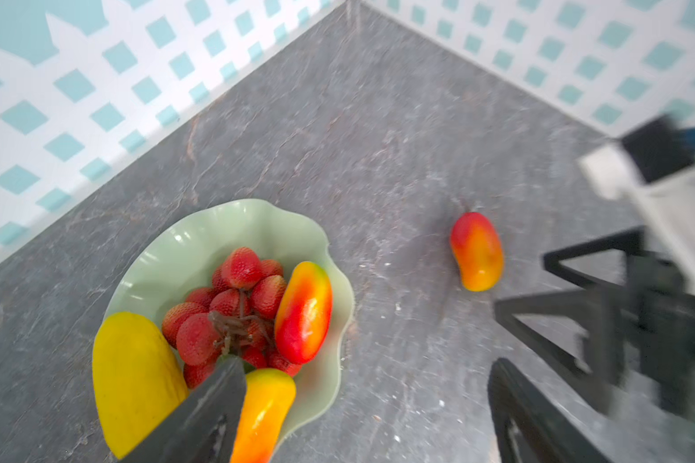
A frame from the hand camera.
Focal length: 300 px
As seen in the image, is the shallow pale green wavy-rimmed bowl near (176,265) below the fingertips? No.
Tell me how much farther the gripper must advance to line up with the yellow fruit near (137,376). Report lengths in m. Roughly 0.083 metres ahead of the tips.
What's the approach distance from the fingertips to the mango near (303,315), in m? Estimated 0.123 metres.
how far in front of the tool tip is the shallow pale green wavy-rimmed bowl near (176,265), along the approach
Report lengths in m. Looks like 0.192 metres.
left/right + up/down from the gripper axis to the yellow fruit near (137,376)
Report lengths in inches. Go 6.5 inches to the left and 4.5 inches down.
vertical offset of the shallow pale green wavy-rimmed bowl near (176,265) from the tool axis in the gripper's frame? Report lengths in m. The gripper should go 0.102 metres down.
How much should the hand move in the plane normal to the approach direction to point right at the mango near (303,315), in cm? To line the gripper up with the mango near (303,315) in its own frame, it should move 4.8 centimetres to the left and 9.8 centimetres down.
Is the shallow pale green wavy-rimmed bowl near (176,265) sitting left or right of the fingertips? My answer: left.
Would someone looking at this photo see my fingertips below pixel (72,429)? No.
